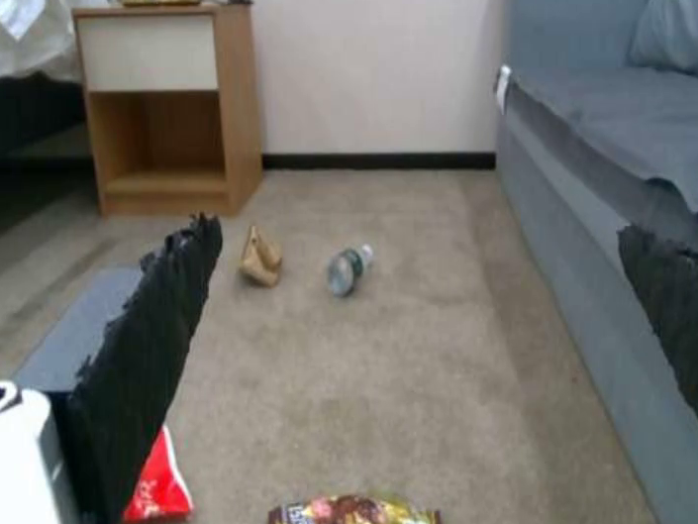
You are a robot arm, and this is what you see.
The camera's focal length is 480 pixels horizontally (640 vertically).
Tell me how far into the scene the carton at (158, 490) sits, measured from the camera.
62.5 centimeters
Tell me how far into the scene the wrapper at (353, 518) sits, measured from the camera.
58.0 centimeters
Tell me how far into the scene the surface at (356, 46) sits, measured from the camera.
163.2 centimeters
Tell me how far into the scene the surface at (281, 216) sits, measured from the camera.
141.1 centimeters
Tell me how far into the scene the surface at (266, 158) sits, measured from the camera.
175.6 centimeters
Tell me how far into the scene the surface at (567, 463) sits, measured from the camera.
64.8 centimeters
